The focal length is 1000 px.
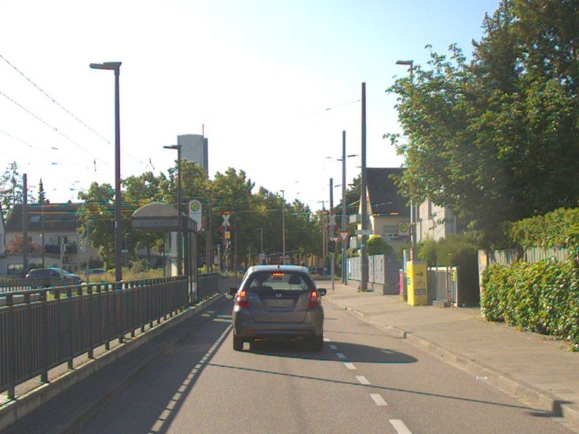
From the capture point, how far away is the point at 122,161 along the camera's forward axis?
58.1ft

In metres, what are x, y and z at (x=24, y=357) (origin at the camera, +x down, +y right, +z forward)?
(1.31, -2.59, 9.75)

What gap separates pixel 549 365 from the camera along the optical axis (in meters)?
14.1

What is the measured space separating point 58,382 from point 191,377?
313 cm

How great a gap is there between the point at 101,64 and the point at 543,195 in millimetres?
10766

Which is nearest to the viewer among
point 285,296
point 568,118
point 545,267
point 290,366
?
point 290,366

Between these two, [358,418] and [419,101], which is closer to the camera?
[358,418]

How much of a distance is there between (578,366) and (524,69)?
1396 cm

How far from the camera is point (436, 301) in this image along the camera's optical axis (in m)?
33.9

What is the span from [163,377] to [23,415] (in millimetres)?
4510

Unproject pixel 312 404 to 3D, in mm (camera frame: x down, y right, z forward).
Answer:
(1976, 252, 10958)

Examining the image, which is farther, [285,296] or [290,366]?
[285,296]

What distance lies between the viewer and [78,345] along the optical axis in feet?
41.1

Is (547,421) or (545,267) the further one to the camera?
(545,267)

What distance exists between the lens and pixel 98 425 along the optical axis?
30.9 ft

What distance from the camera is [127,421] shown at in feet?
31.8

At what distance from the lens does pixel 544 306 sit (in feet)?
63.9

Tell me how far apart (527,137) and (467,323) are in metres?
4.59

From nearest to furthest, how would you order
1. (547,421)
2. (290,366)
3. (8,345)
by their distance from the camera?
(8,345) < (547,421) < (290,366)

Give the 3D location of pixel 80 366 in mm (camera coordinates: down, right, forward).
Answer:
(1810, -2652, 12656)

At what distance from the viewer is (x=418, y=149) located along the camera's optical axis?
2595cm

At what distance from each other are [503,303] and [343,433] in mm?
14408

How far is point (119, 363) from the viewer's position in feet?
46.6
